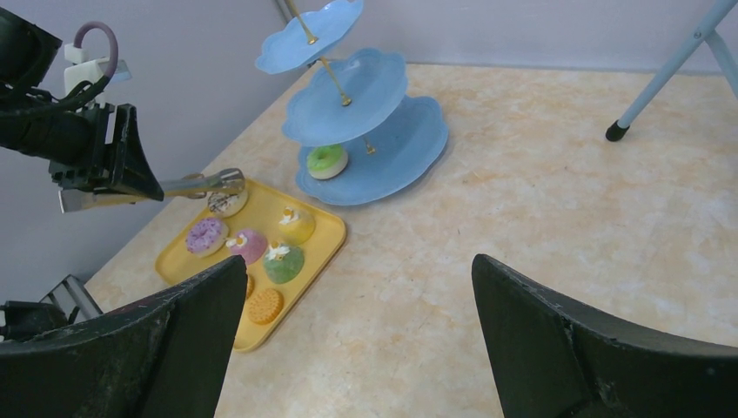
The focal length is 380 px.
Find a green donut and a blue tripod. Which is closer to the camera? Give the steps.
Green donut: at (324, 156), depth ≈ 61.1 cm
Blue tripod: at (703, 34), depth ≈ 33.1 cm
Depths: 33.1 < 61.1
Closer to the camera: blue tripod
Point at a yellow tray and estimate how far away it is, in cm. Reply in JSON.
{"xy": [177, 265], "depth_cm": 62.1}
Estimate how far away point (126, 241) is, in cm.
78.0
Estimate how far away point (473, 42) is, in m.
0.693
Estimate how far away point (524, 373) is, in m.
0.101
